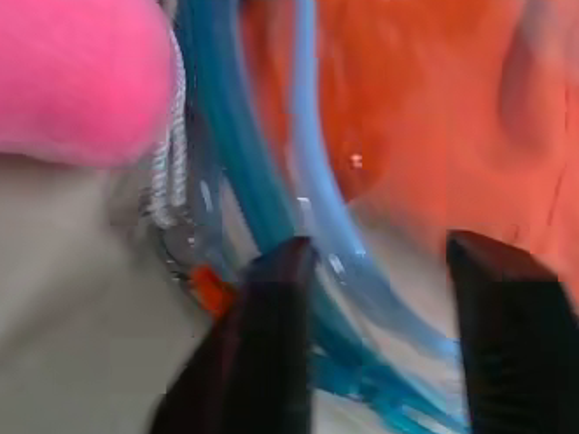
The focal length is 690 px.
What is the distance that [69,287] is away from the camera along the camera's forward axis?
12.6 cm

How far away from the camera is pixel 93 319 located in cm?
12.7

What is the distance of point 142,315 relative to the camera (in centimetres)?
13.1

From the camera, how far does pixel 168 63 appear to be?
105 mm

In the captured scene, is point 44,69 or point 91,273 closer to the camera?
point 44,69

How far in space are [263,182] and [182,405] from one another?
5.2 cm

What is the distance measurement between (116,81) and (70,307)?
4.7cm

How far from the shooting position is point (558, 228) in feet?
0.480

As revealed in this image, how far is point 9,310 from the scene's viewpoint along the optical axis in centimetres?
12.0

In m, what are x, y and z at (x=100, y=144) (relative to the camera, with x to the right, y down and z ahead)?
(-0.027, -0.011, 0.102)

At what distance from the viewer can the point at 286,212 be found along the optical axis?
114 millimetres

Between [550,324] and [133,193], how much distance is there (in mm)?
88

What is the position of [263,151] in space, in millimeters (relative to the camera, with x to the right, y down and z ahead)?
(-4, -11, 115)

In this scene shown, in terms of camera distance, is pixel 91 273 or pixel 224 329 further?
pixel 91 273

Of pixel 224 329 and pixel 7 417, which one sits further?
pixel 7 417

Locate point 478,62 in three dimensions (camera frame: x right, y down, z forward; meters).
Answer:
(0.042, -0.034, 0.150)

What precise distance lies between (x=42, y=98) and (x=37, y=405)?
2.15 inches

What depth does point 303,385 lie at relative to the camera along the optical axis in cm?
7.3

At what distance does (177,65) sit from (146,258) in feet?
0.140

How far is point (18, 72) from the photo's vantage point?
0.285ft

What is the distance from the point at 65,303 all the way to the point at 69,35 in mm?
54
